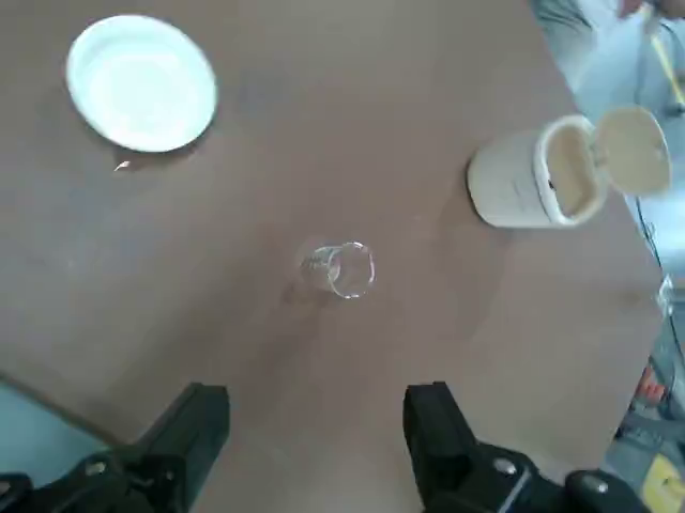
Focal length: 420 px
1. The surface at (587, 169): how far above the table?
Its height is 5 inches.
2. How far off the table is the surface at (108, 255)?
It's 0 inches up.
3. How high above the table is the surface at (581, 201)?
It's 5 inches up.
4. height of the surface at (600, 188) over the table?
It's 5 inches up.
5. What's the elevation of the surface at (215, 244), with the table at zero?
Its height is 0 inches.
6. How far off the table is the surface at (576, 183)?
It's 4 inches up.
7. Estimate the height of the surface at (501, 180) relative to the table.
Its height is 3 inches.
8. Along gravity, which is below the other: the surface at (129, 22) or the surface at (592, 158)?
It's the surface at (129, 22).
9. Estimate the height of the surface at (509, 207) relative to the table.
It's 3 inches up.
